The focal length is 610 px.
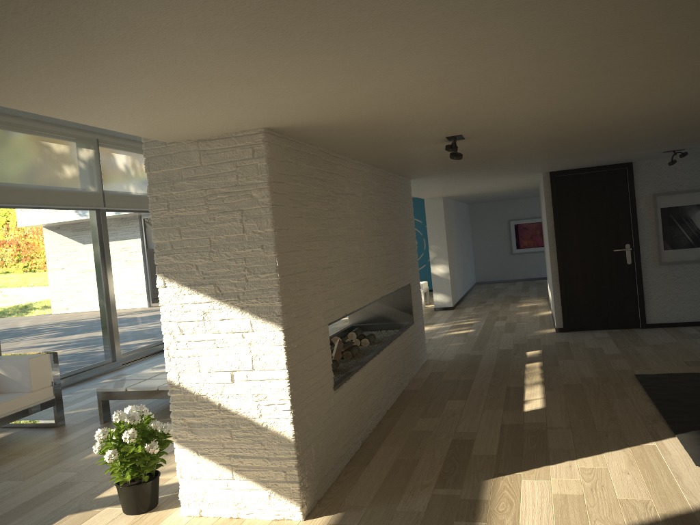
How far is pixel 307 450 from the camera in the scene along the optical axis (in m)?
3.13

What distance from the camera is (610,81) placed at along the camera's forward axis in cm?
267

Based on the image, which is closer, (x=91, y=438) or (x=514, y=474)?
(x=514, y=474)

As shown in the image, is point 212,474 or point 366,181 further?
point 366,181

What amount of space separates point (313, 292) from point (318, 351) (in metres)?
0.33

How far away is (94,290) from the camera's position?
7599 millimetres

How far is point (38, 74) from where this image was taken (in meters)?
1.83

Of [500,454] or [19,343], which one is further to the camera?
[19,343]

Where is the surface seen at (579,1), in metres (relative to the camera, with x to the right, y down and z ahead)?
(0.63, -0.69, 1.66)

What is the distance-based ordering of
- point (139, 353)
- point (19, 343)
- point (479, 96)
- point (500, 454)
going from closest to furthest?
point (479, 96), point (500, 454), point (19, 343), point (139, 353)

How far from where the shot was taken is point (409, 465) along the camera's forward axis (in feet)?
11.8

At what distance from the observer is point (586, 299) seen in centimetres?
730

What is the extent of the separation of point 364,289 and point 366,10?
9.78 ft

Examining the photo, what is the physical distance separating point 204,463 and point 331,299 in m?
1.17

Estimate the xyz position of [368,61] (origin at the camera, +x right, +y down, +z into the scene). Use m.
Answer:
(0.06, -0.65, 2.03)

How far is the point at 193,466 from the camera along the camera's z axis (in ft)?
10.4

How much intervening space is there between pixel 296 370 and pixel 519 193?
30.9 ft

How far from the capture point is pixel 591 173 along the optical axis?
284 inches

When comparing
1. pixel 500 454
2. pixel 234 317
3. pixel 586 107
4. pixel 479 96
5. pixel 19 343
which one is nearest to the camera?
pixel 479 96

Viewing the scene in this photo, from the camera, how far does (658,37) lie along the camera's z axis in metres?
2.07

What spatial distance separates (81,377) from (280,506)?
503cm

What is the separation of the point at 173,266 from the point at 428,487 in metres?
1.79

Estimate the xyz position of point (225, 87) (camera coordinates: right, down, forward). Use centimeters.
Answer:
(-45, -60, 217)
